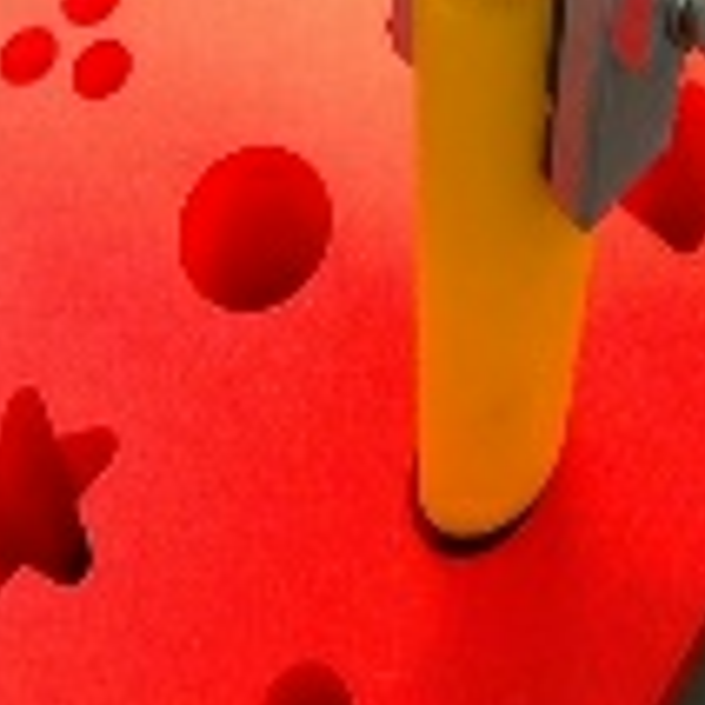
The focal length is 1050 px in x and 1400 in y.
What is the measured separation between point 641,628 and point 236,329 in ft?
0.320

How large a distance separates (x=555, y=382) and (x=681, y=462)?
1.83 inches

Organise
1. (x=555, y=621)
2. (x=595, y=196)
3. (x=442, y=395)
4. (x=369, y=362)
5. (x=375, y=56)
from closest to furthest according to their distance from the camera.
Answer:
(x=595, y=196) < (x=442, y=395) < (x=555, y=621) < (x=369, y=362) < (x=375, y=56)

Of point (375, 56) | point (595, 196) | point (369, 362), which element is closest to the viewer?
point (595, 196)

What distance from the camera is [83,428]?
224 millimetres

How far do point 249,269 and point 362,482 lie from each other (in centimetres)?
7.5

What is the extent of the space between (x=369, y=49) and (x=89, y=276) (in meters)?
0.079

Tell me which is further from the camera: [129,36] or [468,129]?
[129,36]

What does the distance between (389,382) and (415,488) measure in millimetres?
18

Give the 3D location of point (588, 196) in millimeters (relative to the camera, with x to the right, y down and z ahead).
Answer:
(30, -15, 130)

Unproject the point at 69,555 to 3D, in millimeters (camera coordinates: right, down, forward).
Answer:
(-66, 36, 255)

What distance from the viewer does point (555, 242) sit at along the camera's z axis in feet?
0.492

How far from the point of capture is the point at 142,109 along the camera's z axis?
0.259m

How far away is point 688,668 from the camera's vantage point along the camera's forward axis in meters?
0.215

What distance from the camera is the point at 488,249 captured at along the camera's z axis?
0.148 metres

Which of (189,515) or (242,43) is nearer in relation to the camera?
(189,515)

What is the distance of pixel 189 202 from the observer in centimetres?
24.8

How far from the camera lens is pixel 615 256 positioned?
0.229 metres

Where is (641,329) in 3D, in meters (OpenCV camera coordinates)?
(0.063, -0.004, 0.221)

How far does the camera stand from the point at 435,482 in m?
0.194

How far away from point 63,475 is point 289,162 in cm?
7.5

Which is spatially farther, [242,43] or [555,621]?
[242,43]

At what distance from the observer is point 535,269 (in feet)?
0.499
